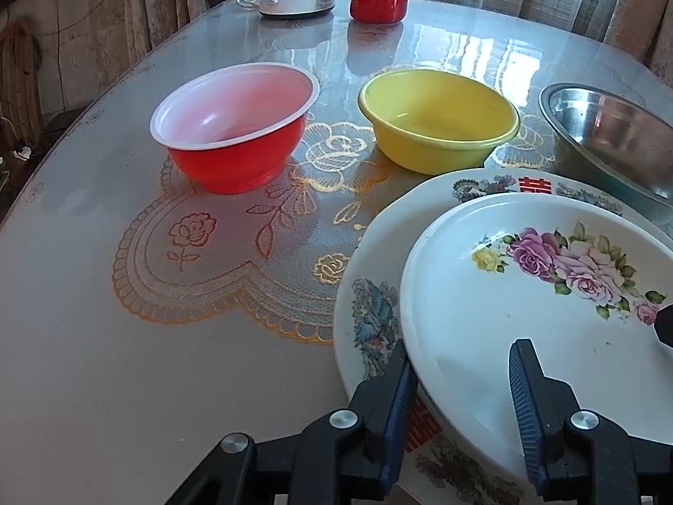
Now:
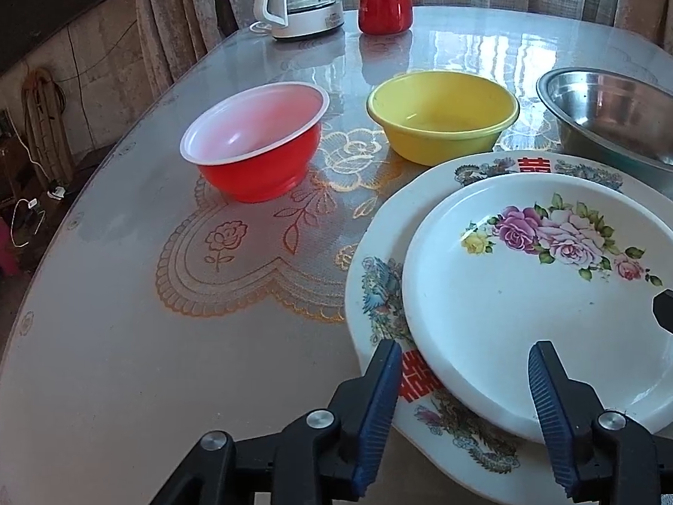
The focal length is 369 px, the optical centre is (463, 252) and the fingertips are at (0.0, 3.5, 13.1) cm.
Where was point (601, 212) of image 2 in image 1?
[624, 250]
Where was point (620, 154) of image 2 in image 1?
[618, 181]
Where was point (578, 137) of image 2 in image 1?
[576, 158]
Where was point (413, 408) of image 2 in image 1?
[413, 459]
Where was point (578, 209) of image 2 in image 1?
[600, 243]
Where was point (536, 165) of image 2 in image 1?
[537, 186]
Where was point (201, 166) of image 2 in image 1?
[172, 149]
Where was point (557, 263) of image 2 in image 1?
[573, 296]
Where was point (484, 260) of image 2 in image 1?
[495, 279]
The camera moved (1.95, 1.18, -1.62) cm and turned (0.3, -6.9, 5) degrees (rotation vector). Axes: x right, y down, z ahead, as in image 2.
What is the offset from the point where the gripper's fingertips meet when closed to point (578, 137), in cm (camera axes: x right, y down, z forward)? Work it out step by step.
Match in image 1: (576, 158)
Lens distortion: small
With the camera's turn undone = (576, 158) rotated by (-0.3, 6.9, -5) degrees = (617, 144)
Parallax in x = 617 - 578 = 39 px
Pixels from centre = 617 - 463 = 154 px
Depth = (focal length * move right - pixels from centre * move ahead) / parallax = (369 * 1.95 - 154 * (-1.62)) / 39 = (719.55 - (-249.48)) / 39 = 969.03 / 39 = 24.8 cm
Right of the camera: about 8.3 cm
Down from the camera: about -8.3 cm
From the fingertips = (right, down, depth) - fingertips = (8.3, -8.3, 24.8) - (0.0, 3.5, 13.1) = (8.3, -11.8, 11.7) cm
Between the fingers? no
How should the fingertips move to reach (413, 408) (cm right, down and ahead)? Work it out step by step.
Match in image 1: (413, 459)
Lens distortion: large, but it mostly cancels out here
With the camera's turn undone = (413, 459) rotated by (-0.3, 6.9, -5) degrees = (476, 462)
Parallax in x = 476 - 413 = 63 px
Pixels from centre = 476 - 463 = 13 px
Depth = (focal length * move right - pixels from centre * move ahead) / parallax = (369 * 1.95 - 13 * (-1.62)) / 63 = (719.55 - (-21.06)) / 63 = 740.61 / 63 = 11.8 cm
Right of the camera: about -1.7 cm
Down from the camera: about 5.4 cm
From the fingertips = (right, down, depth) - fingertips = (-1.7, 5.4, 11.8) - (0.0, 3.5, 13.1) = (-1.7, 1.9, -1.3) cm
Between the fingers? maybe
